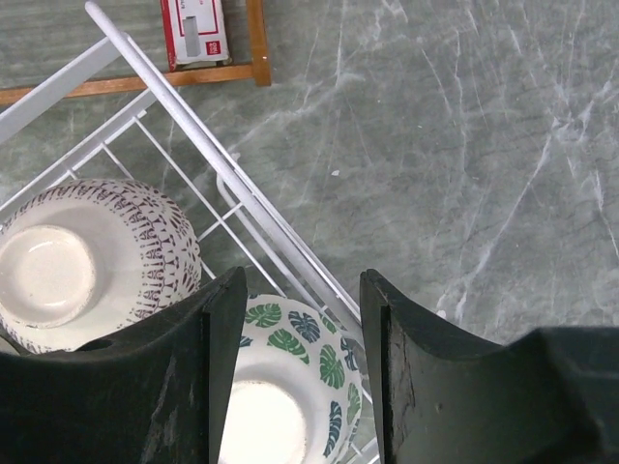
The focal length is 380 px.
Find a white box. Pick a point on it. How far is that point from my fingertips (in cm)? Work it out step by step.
Where the fingertips would meet: pixel (308, 272), depth ≈ 14.9 cm
White box: pixel (194, 29), depth ≈ 26.7 cm
Ahead = object depth − fingertip depth = 26.7 − 14.9 = 11.8 cm
Right of the fingertips ≈ -8.3 cm
Down from the fingertips ≈ -15.8 cm
Straight-line distance = √(ahead² + right² + down²) = √(11.8² + (-8.3)² + (-15.8)²) = 21.4 cm
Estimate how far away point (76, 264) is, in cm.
17.5
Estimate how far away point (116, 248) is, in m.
0.187
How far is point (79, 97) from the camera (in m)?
0.284
